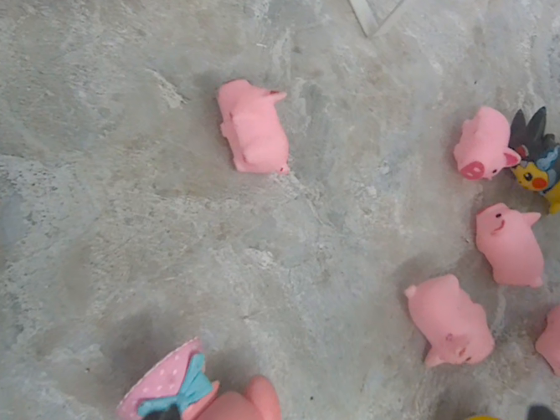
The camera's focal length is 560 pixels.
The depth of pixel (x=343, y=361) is 288 mm.
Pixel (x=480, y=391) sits 309 mm from the camera.
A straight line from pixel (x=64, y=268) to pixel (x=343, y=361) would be 134 mm long.
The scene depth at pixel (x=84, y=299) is 259 mm.
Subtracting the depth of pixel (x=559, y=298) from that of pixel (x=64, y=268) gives -82 mm.
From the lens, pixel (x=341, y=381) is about 286 mm away.
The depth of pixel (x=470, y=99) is 359 mm.
